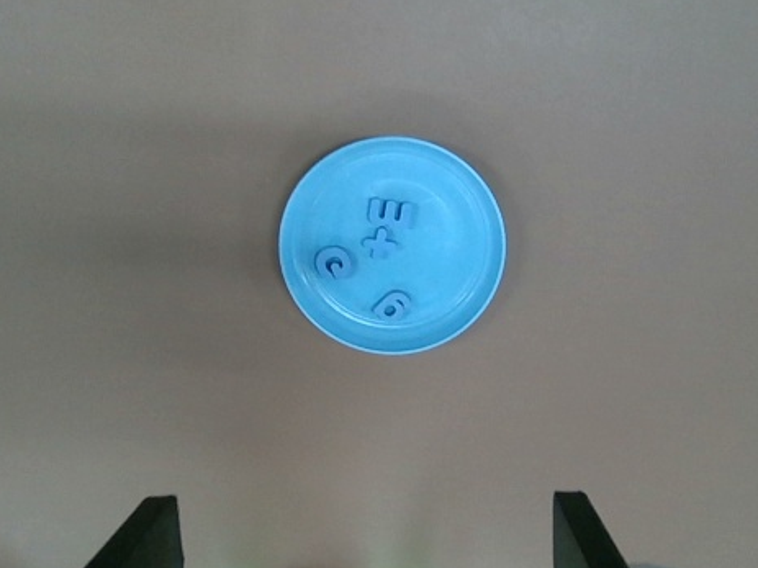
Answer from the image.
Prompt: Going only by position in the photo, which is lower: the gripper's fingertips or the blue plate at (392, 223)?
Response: The gripper's fingertips.

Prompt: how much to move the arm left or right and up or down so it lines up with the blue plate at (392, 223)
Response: Right: 0.001 metres, up: 0.058 metres.

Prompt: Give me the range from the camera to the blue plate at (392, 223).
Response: ~0.560 metres.

